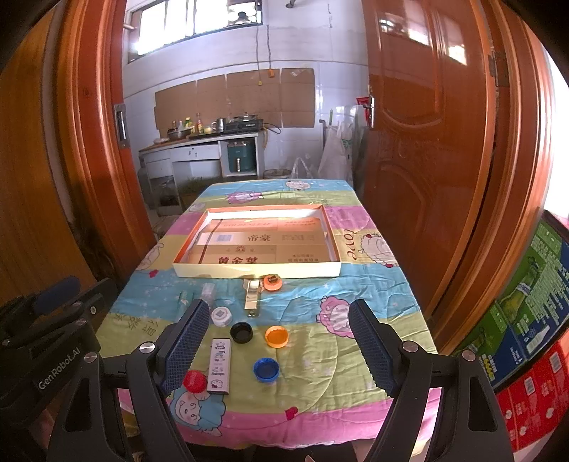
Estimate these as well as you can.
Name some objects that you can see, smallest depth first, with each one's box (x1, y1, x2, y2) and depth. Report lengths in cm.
1. red bottle cap: [183, 370, 207, 393], 21.1 cm
2. white rectangular box: [207, 339, 232, 394], 22.2 cm
3. blue bottle cap: [253, 358, 279, 383], 23.2 cm
4. orange bottle cap: [265, 326, 289, 348], 27.4 cm
5. black bottle cap: [230, 322, 253, 344], 28.4 cm
6. white bottle cap: [211, 306, 233, 327], 29.7 cm
7. orange bottle cap: [263, 274, 283, 291], 35.1 cm
8. shallow cardboard box: [173, 205, 341, 279], 36.0 cm
9. black gas stove: [223, 119, 263, 134], 160.1 cm

